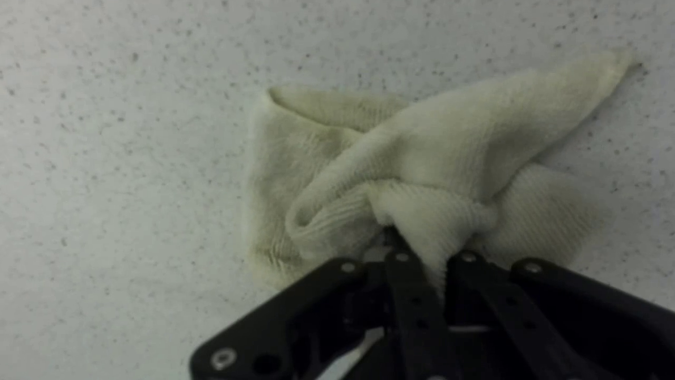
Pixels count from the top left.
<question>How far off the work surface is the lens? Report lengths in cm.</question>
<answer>It's 14.4cm up.</answer>
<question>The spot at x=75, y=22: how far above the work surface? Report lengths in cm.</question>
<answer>It's 0.0cm up.</answer>
